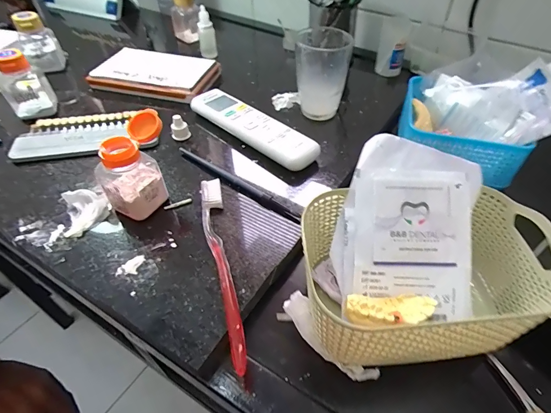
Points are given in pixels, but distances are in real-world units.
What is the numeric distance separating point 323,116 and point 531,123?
22.6 centimetres

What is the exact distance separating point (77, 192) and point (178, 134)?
124 mm

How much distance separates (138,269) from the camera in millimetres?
293

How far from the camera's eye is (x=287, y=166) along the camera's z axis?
1.211ft

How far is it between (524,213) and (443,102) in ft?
0.684

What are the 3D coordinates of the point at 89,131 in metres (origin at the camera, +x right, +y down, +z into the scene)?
(-0.215, -0.087, 0.422)

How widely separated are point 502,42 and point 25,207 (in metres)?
0.659

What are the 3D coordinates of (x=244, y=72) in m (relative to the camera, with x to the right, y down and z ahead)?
(-0.045, -0.201, 0.520)

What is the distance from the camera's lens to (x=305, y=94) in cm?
43.1

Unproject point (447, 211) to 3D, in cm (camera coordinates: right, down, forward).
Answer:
(13.2, 0.4, 25.1)

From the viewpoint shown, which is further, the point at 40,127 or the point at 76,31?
the point at 76,31

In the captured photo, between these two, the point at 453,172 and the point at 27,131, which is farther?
the point at 27,131

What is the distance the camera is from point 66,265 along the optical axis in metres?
0.301

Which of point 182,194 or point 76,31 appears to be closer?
point 182,194

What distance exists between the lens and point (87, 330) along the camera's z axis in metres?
1.081

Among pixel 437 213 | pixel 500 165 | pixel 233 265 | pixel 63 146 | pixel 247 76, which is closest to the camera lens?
pixel 437 213

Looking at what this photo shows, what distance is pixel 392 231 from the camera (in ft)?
0.826

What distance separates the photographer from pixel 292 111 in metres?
0.456

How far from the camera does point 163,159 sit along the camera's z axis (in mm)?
393

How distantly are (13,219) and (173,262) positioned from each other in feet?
0.520

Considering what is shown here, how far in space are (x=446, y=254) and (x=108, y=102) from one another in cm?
48.3

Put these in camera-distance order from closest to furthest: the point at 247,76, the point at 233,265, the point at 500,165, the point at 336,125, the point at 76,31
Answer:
the point at 233,265
the point at 500,165
the point at 336,125
the point at 247,76
the point at 76,31

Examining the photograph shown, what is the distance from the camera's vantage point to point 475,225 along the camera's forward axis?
0.284 m
